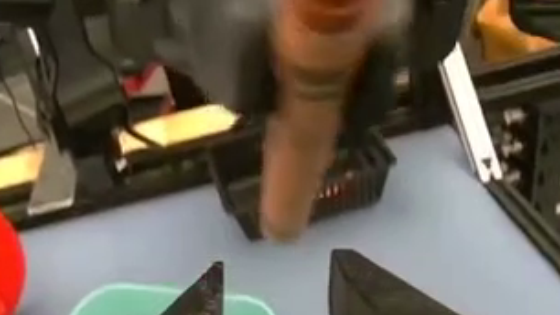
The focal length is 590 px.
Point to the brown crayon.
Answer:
(319, 48)

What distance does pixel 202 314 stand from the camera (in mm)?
78

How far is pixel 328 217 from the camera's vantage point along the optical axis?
0.560 metres

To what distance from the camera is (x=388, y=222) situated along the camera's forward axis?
54.1cm

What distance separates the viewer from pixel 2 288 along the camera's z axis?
1.544ft

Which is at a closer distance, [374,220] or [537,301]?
[537,301]

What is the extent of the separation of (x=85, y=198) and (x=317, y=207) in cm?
25.4

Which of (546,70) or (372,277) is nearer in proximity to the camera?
(372,277)

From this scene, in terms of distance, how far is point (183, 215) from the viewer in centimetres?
59.9

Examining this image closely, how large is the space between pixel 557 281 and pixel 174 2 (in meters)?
0.428

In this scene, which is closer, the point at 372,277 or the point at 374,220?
the point at 372,277

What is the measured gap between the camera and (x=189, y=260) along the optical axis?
53.8 centimetres

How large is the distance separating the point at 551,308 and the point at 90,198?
0.439 metres

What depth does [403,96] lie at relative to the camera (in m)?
0.642

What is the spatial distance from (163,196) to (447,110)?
0.313 meters

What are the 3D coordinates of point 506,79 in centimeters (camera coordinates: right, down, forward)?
(24.5, -8.5, 68.7)

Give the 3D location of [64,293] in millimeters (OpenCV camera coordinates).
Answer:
(-200, 126, 526)

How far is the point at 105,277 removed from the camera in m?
0.538
